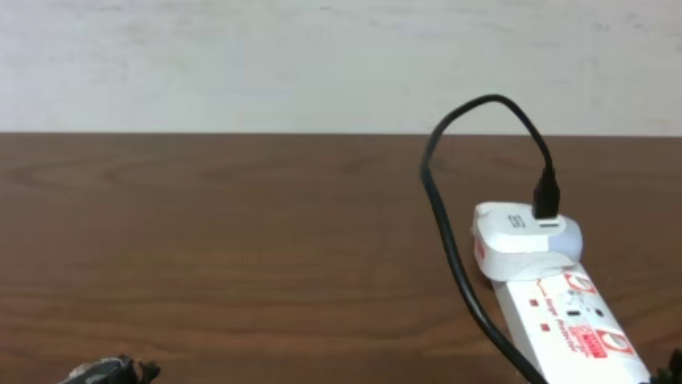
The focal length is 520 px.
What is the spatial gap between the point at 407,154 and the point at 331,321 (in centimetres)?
27.3

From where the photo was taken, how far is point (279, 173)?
53.3 centimetres

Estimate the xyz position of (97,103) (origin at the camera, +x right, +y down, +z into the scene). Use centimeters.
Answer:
(-27.3, -9.9, 61.4)

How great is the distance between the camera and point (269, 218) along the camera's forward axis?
1.504 feet

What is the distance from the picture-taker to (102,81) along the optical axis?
1.971ft

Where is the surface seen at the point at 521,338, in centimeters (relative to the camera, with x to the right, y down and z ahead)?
(11.0, 9.0, 30.0)

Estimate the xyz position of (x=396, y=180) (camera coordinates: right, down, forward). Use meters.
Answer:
(0.057, -0.011, 0.512)

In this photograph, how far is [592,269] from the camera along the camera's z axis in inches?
14.93

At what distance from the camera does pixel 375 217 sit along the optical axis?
1.485 ft

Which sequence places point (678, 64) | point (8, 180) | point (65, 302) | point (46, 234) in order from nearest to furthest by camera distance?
point (65, 302)
point (46, 234)
point (8, 180)
point (678, 64)

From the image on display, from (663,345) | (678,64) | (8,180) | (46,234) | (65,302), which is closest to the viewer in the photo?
(663,345)

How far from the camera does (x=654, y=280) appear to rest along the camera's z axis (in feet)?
1.20

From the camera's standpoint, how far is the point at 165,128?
2.060ft

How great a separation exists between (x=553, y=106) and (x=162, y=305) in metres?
0.49

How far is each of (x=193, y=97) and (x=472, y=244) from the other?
0.37m

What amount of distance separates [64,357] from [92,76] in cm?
37.1

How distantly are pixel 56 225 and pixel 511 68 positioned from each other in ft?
1.60

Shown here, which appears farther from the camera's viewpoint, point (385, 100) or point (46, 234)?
point (385, 100)

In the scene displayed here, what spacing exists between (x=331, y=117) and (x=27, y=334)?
38.0 centimetres

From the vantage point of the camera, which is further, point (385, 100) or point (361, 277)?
point (385, 100)

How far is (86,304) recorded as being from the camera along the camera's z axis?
368 millimetres

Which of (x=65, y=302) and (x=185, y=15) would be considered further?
(x=185, y=15)

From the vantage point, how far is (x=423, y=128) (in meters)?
0.62
